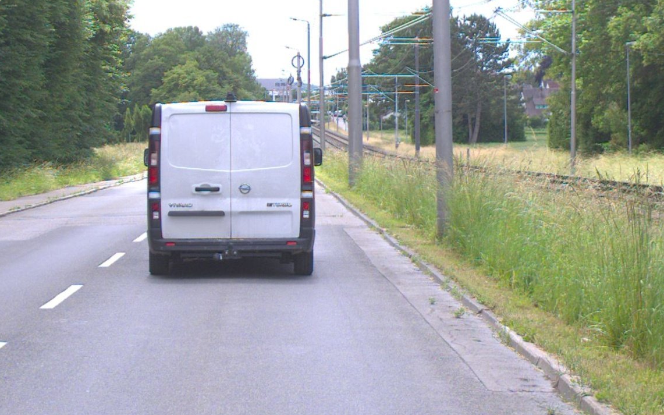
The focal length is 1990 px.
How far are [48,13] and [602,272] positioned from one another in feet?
197

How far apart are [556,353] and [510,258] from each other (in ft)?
23.6

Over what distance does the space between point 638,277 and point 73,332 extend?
14.6ft

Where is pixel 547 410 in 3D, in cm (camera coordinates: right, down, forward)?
(124, 116, 1149)

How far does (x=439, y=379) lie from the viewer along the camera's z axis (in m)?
12.8

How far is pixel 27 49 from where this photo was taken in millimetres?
71580

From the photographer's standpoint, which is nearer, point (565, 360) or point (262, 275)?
point (565, 360)

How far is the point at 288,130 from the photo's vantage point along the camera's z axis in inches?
827

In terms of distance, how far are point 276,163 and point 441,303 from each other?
3.17m

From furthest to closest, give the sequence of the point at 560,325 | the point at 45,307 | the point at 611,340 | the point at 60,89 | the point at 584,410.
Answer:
the point at 60,89 → the point at 45,307 → the point at 560,325 → the point at 611,340 → the point at 584,410

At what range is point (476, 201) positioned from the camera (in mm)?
24885

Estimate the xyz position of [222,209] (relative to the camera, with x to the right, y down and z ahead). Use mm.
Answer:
(-1154, 17, 20909)

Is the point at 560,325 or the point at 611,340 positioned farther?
the point at 560,325

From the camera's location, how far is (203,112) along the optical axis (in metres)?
21.0

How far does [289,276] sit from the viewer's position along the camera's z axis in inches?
873

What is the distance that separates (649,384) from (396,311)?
6154 millimetres

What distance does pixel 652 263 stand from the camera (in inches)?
512

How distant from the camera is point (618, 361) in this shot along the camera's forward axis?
12936mm

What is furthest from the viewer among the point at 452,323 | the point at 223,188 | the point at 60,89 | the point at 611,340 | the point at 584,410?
the point at 60,89

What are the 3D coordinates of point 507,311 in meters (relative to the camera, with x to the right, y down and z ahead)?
(1.52, 0.90, 17.41)

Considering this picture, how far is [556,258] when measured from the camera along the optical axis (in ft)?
61.0

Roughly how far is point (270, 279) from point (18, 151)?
50.4 m

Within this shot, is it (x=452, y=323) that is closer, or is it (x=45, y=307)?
(x=452, y=323)
